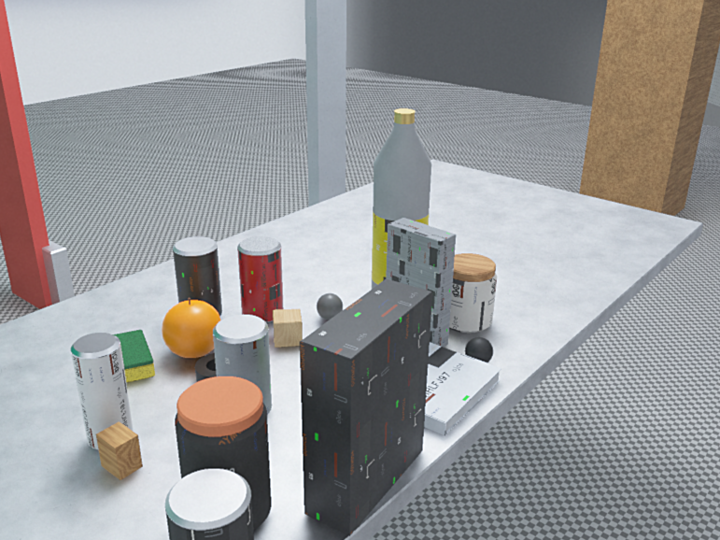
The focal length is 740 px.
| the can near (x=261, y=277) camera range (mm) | 1096 |
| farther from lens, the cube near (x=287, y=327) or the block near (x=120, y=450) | cube |
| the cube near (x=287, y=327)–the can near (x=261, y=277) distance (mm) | 92 |
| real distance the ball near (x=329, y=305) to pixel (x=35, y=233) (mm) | 1525 |
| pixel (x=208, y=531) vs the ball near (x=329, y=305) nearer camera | pixel (x=208, y=531) |
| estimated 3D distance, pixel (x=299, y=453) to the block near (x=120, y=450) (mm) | 200 |
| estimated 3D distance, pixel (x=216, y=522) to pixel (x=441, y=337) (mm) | 522 |
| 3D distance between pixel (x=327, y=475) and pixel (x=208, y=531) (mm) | 151 |
